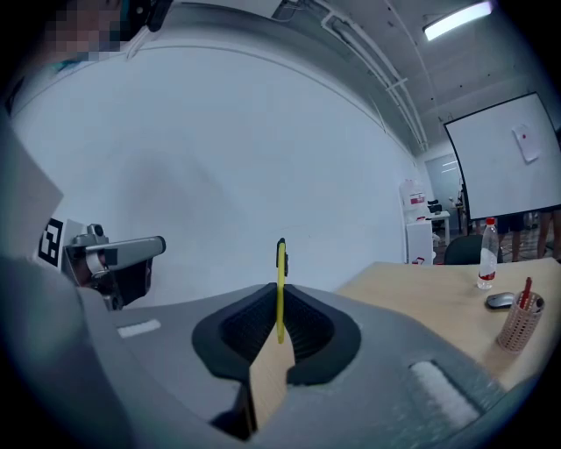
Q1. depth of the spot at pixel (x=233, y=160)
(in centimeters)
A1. 40.5

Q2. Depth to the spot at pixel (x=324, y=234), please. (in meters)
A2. 0.555

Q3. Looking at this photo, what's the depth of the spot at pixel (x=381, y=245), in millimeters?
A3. 818

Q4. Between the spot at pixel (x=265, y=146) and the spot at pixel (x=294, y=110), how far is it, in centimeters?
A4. 33.1

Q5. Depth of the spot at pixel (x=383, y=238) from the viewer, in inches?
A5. 33.1

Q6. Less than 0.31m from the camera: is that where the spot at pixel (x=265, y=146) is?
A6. No.

